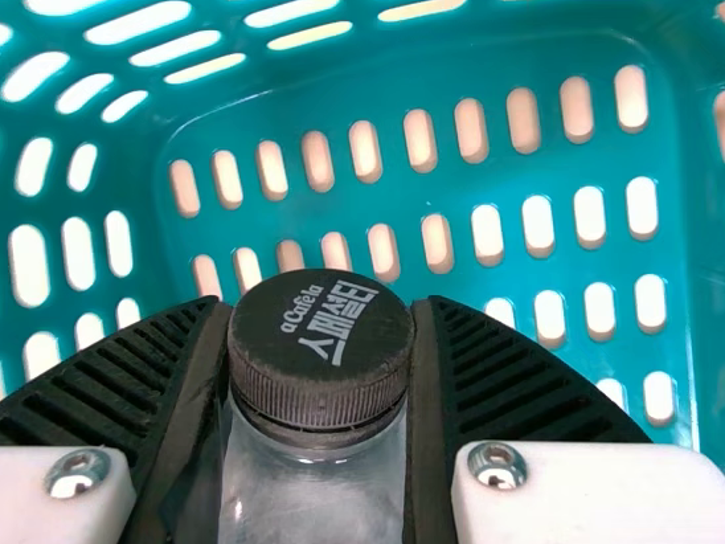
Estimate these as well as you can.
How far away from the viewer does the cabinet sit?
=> Can't see any cabinet
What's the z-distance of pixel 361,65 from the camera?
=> Approx. 180 mm
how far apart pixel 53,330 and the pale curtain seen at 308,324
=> Not in view
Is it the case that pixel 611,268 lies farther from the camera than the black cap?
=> Yes
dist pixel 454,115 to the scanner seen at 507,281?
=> Not in frame
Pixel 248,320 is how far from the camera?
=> Approx. 109 mm
